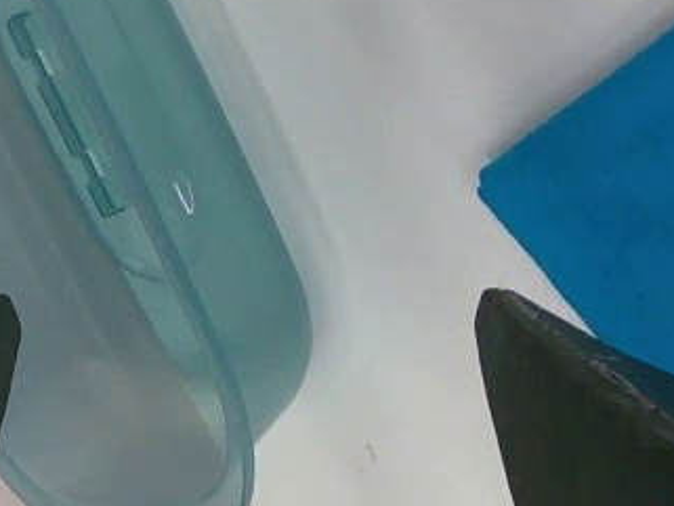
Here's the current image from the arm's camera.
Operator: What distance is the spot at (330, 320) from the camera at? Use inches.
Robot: I'd say 13.1 in.
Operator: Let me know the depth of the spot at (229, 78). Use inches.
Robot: 12.3 in from the camera.
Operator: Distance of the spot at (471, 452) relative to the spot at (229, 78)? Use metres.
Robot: Estimated: 0.167 m.
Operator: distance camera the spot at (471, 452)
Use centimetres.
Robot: About 31.4 cm.
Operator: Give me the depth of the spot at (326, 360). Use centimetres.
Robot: About 34.5 cm.
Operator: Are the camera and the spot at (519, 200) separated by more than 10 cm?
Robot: Yep
